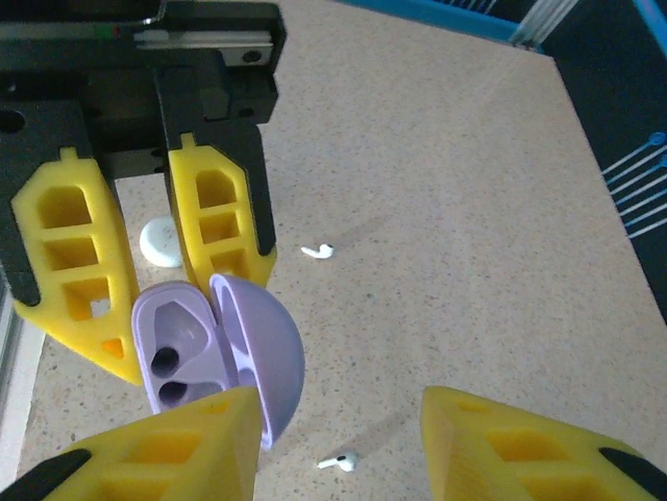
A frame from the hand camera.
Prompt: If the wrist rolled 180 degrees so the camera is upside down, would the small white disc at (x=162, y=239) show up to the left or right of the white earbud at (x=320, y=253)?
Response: right

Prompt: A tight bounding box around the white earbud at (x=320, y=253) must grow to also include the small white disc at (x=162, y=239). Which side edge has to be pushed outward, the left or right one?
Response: left

